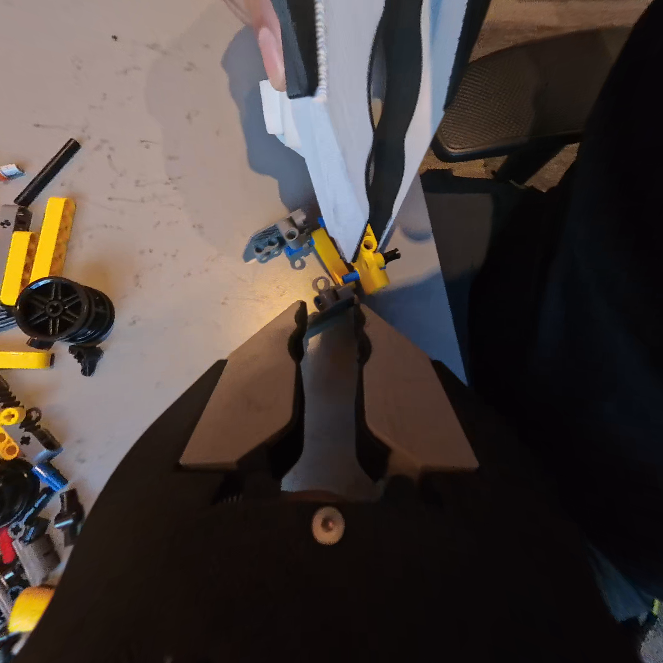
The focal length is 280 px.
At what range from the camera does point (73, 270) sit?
0.496 feet

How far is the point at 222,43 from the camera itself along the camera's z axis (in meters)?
0.176

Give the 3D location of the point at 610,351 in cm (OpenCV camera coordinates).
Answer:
(16.3, 1.2, 16.2)

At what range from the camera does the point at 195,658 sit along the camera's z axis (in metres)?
0.037

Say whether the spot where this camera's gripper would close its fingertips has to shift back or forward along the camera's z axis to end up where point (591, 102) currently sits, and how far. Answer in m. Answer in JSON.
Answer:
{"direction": "forward", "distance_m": 0.086}

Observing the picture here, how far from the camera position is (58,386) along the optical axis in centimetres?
14.3

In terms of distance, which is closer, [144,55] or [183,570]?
[183,570]

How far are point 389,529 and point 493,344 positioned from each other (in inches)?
9.19

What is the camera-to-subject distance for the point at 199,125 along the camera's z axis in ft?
0.551

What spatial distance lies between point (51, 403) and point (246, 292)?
112mm

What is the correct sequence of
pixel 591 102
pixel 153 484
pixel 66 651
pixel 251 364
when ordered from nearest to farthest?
pixel 66 651
pixel 153 484
pixel 251 364
pixel 591 102

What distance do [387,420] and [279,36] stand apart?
119 mm

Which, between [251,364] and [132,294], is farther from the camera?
[132,294]

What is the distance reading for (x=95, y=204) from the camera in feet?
0.514

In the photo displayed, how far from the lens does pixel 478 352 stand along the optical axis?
254mm

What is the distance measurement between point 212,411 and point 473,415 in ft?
0.233

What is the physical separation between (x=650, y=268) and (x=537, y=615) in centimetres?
17.7

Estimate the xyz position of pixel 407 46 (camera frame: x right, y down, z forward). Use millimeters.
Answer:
(26, -98, 96)

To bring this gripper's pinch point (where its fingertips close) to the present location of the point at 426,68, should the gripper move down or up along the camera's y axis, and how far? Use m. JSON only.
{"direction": "up", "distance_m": 0.077}

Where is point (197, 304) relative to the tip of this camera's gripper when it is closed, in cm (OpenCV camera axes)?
(-7.4, 0.0, 0.3)

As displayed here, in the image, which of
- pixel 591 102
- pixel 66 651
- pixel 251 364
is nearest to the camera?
pixel 66 651

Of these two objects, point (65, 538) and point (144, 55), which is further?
point (144, 55)

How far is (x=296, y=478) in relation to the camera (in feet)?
0.485

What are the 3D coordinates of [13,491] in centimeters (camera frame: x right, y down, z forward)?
(-14.3, 7.2, 12.5)

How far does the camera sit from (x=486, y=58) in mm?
236

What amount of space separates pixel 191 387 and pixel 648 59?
0.255 meters

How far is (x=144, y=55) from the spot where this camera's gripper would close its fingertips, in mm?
192
